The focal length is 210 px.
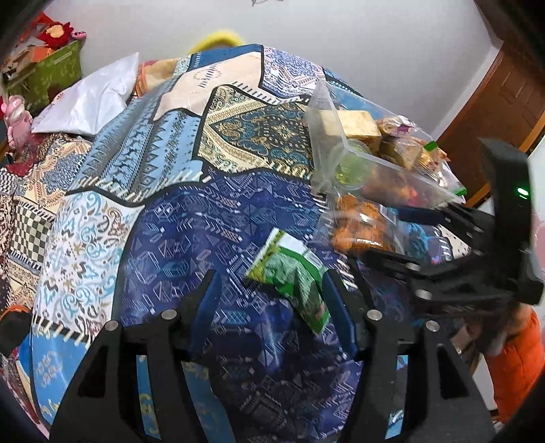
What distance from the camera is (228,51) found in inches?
17.28

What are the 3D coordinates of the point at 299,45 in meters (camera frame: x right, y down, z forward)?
(0.165, -1.072, 0.944)

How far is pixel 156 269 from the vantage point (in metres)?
0.143

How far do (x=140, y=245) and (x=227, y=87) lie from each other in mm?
265

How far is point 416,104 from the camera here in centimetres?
131.9

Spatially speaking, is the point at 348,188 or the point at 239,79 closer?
the point at 348,188

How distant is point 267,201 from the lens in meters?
0.195

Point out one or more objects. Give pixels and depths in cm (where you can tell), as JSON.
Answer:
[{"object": "tan block", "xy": [358, 126], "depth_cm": 23.2}, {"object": "green-lidded cup", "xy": [350, 166], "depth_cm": 19.0}, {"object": "patterned blue tablecloth", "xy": [204, 220], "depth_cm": 16.1}, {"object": "clear plastic box", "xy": [327, 143]}]

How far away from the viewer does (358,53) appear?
3.220ft

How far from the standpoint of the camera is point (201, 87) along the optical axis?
0.923 feet

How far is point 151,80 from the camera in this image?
43.8cm

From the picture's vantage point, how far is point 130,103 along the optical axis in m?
0.482

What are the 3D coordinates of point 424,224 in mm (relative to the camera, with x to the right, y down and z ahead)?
(163, 5, 182)

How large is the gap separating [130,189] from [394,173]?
289 mm

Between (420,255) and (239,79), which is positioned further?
(239,79)

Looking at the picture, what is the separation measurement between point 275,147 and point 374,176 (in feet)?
0.411

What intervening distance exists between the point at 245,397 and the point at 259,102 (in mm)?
378

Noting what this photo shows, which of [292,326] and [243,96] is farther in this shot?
[243,96]
